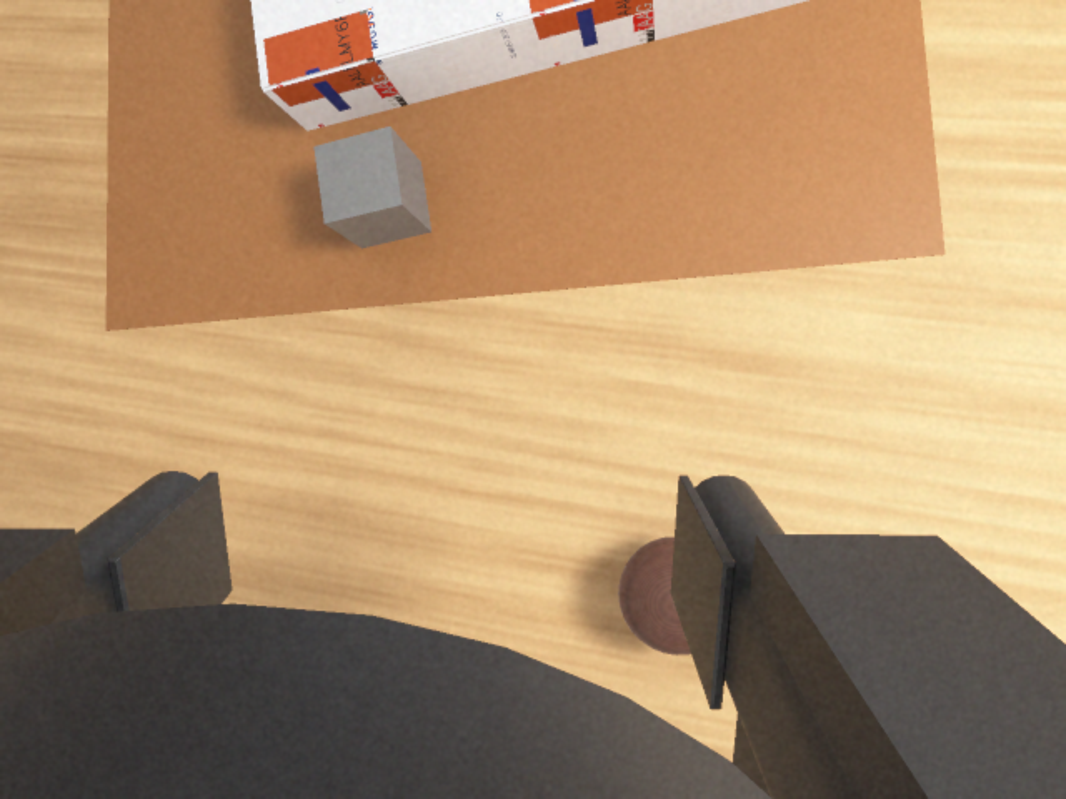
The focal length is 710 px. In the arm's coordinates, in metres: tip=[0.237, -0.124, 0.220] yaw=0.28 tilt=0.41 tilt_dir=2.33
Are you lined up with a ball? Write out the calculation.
Ball: pixel (652, 598)
Going straight down, the gripper lands at: (574, 490)
Error right in the picture ≈ 0.031 m
Error up in the picture ≈ -0.032 m
Picture right, in the arm's axes = (cos(yaw), sin(yaw)) = (cos(0.28), sin(0.28)) = (0.961, 0.276)
Picture up, in the arm's axes = (-sin(yaw), cos(yaw)) = (-0.276, 0.961)
Move = error right × picture right + error up × picture up = 0.031 × (0.961, 0.276) + (-0.032) × (-0.276, 0.961) = (0.039, -0.022) m
New position = tip + move = (0.237, -0.124) + (0.039, -0.022) = (0.276, -0.146) m
Distance to move = √(0.039² + (-0.022)²) = 0.045 m
Lined up (within 0.02 m)? 0.045 ≥ 0.02, so no
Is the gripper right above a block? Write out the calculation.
Block: pixel (372, 188)
Going straight down, the gripper lands at: (574, 490)
Error right in the picture ≈ -0.071 m
Error up in the picture ≈ 0.114 m
Picture right, in the arm's axes = (cos(yaw), sin(yaw)) = (cos(0.28), sin(0.28)) = (0.961, 0.276)
Picture up, in the arm's axes = (-sin(yaw), cos(yaw)) = (-0.276, 0.961)
Move = error right × picture right + error up × picture up = -0.071 × (0.961, 0.276) + 0.114 × (-0.276, 0.961) = (-0.100, 0.090) m
New position = tip + move = (0.237, -0.124) + (-0.100, 0.090) = (0.137, -0.034) m
Distance to move = √((-0.100)² + 0.090²) = 0.135 m
Lined up (within 0.02 m)? 0.135 ≥ 0.02, so no
